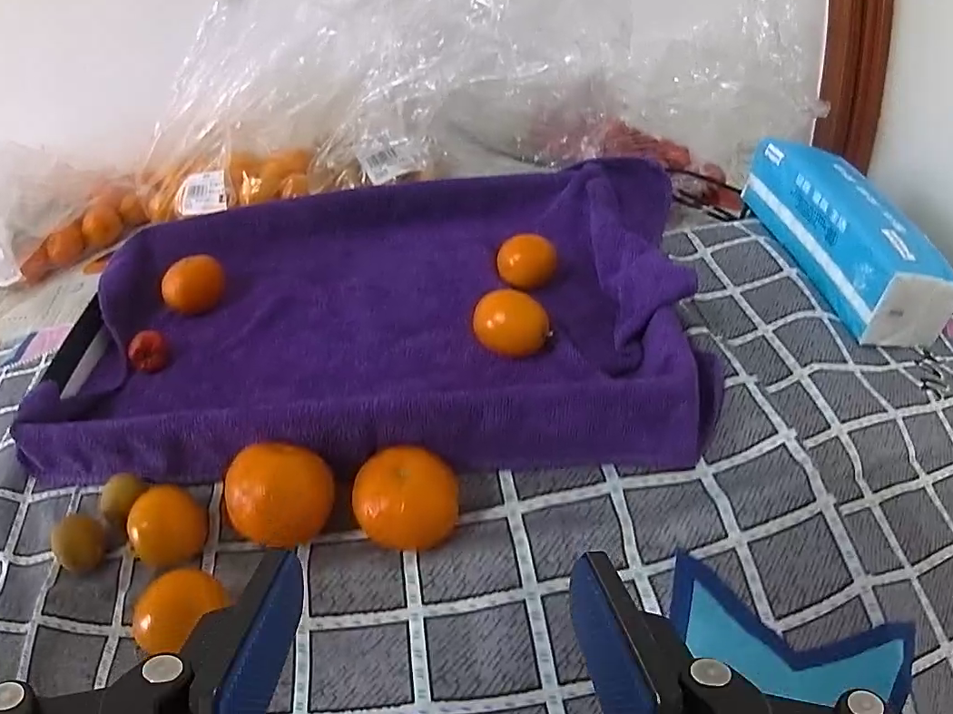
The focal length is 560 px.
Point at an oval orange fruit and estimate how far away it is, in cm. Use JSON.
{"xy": [403, 499], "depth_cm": 19.7}
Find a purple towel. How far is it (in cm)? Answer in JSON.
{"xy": [337, 344], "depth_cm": 29.2}
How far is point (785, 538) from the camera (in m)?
0.185
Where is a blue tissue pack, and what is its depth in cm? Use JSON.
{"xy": [877, 269], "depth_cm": 22.3}
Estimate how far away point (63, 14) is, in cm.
34.5
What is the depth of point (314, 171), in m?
0.383
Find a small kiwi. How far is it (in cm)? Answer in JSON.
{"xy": [80, 544], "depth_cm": 20.3}
